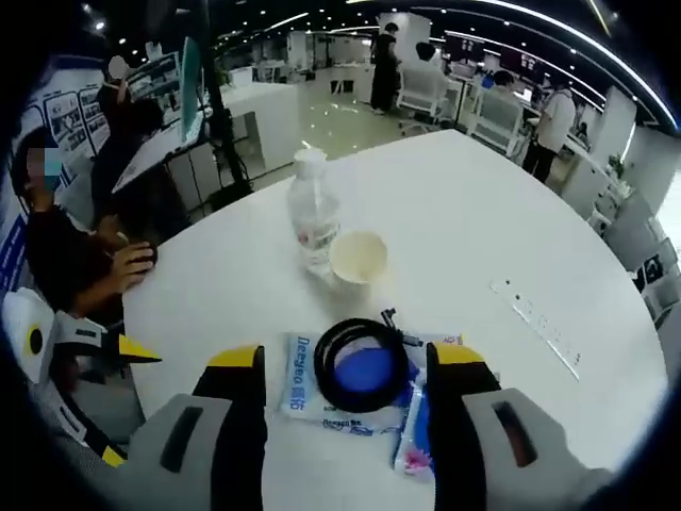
What's the range from the camera to the paper cup near column 359, row 256 (m)? Return JSON.
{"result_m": 0.244}
does the tissue pack near column 309, row 391 exceed 0.5 meters in distance from the camera
Return JSON.
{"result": false}
Estimate the distance from the camera to the spot at column 236, row 320. I need it in m. Return JSON.
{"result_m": 0.276}
